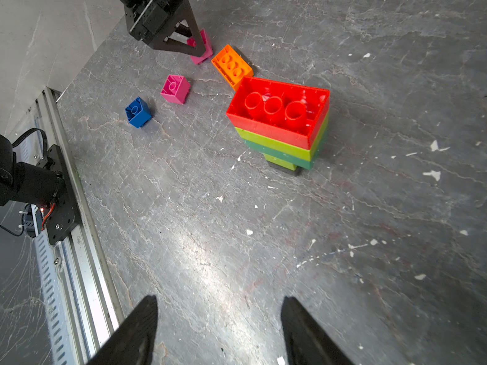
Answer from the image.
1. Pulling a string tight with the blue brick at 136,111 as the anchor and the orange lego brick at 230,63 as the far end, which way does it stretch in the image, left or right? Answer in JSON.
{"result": "right"}
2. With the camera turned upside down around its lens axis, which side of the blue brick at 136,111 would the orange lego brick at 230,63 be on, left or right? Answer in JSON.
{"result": "left"}
